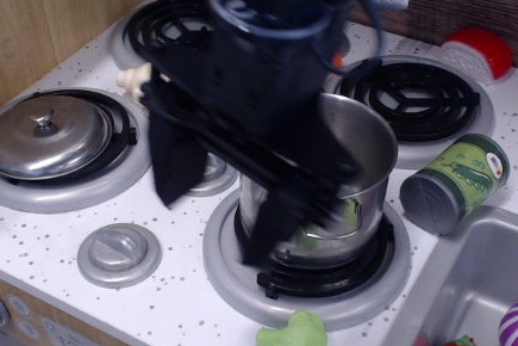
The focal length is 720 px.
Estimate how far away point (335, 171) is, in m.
0.26
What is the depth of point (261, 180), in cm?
28.3
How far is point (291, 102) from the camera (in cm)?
27.1
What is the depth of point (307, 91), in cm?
27.8
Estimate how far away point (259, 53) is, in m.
0.24
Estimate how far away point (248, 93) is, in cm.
25.4
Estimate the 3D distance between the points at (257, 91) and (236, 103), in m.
0.01
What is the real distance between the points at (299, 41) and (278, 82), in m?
0.02
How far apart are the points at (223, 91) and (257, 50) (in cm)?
2.6
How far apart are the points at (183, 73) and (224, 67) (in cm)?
2.8
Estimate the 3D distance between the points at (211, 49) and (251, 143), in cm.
4.5
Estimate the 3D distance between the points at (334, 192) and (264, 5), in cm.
7.3
